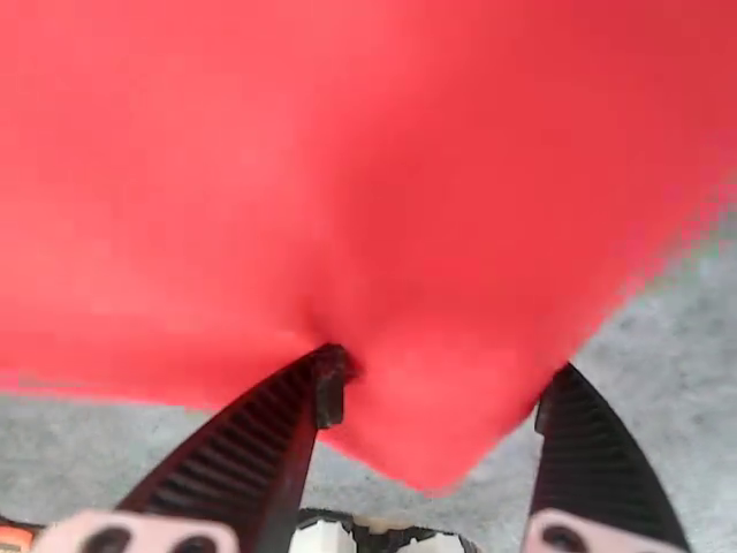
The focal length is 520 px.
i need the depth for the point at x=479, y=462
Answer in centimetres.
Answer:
About 19.3 centimetres.
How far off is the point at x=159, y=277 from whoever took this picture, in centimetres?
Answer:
About 13.0 centimetres.
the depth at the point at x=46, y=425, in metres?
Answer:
About 0.178 metres.
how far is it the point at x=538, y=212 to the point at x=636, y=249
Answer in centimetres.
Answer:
About 2.6 centimetres.
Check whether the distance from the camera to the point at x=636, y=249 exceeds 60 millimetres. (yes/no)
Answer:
Yes.
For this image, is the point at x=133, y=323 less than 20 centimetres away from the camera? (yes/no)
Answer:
Yes.
